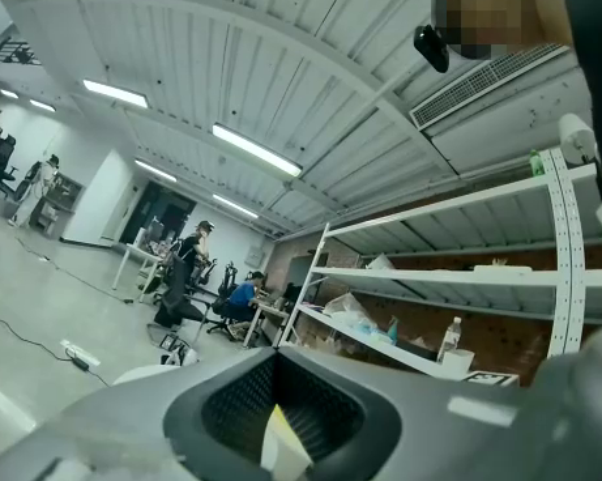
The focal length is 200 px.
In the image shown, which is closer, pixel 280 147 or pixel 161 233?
pixel 280 147

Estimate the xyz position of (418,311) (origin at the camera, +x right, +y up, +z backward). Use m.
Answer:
(0.953, -0.556, -1.455)

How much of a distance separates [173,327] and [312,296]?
178.2cm

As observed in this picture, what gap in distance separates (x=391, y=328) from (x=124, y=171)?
554.9cm

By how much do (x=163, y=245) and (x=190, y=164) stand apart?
1.85 m

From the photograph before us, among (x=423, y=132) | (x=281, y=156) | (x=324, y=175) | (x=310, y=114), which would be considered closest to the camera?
(x=423, y=132)

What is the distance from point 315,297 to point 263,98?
219.4cm

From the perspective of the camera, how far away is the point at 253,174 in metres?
3.37

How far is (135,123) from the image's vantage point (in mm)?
2534

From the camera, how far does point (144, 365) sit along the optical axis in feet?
3.55

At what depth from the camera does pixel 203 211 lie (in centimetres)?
442.0

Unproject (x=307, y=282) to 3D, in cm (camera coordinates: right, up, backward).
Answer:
(7.2, -43.5, -201.1)

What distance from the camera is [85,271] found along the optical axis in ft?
6.05

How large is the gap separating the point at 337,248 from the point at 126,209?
4928 millimetres

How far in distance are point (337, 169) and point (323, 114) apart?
86.3cm

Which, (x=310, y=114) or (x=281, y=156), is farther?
(x=281, y=156)

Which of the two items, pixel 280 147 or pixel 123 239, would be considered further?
pixel 123 239

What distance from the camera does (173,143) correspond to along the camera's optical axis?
3.01m

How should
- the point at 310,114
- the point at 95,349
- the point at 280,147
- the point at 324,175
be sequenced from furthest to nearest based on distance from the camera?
the point at 324,175 > the point at 280,147 > the point at 310,114 > the point at 95,349

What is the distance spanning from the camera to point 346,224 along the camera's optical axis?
10.619 feet

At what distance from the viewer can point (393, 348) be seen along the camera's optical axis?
2.868 feet

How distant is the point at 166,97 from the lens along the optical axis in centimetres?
194.0

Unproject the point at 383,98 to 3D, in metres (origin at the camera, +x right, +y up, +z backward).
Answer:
(0.641, 1.049, -1.283)
